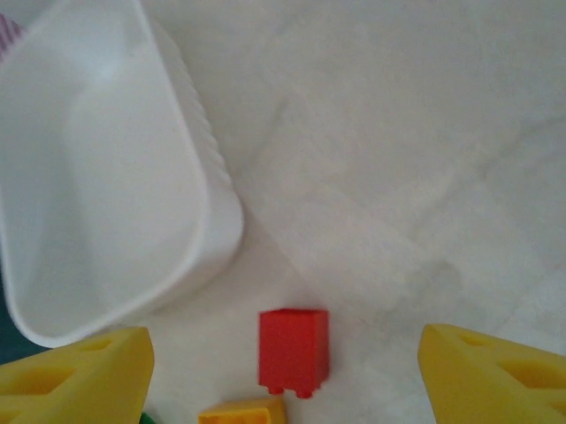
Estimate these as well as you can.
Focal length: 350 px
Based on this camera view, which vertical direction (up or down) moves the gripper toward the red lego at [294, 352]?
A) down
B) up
A
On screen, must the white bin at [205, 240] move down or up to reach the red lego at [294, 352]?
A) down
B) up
A
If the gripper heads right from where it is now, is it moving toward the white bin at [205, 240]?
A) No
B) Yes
A
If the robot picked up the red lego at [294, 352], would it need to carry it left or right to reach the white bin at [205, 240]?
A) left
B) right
A
